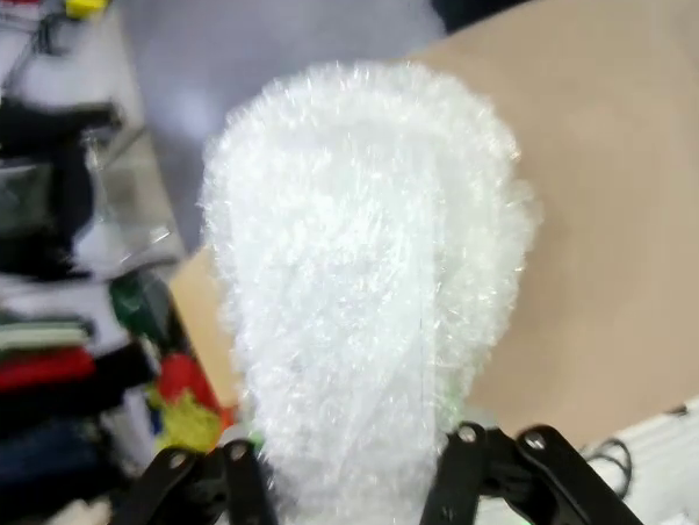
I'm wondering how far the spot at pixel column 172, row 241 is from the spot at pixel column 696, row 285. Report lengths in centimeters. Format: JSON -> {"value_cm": 190.1}
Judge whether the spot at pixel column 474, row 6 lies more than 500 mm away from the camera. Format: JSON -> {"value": true}
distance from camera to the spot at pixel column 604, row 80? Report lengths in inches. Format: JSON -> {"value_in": 17.5}
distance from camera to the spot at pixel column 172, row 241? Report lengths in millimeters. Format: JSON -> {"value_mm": 1830}
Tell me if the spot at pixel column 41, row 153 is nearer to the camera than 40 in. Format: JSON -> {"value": false}
